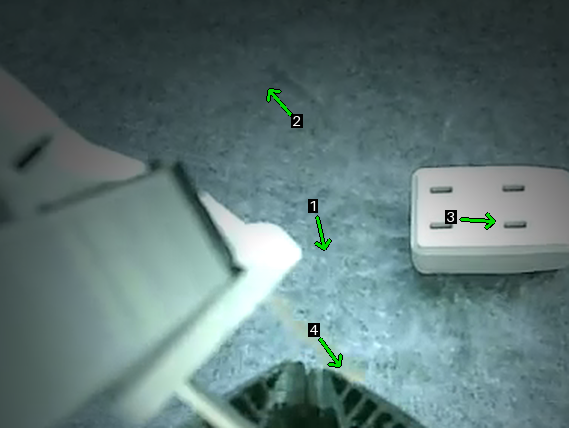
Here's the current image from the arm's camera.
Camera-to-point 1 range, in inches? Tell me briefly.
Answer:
Point 1 is at a depth of 9.1 in.
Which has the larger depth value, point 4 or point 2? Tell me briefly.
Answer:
Between point 4 and point 2, the more distant from the lens is point 2.
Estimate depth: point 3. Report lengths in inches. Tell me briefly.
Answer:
The camera is separated from point 3 by 7.8 in.
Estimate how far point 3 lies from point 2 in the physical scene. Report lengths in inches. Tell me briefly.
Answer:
Between point 2 and point 3, the distance is 4.4 in.
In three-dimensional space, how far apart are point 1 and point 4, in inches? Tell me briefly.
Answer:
The Euclidean distance from point 1 to point 4 measures 1.6 in.
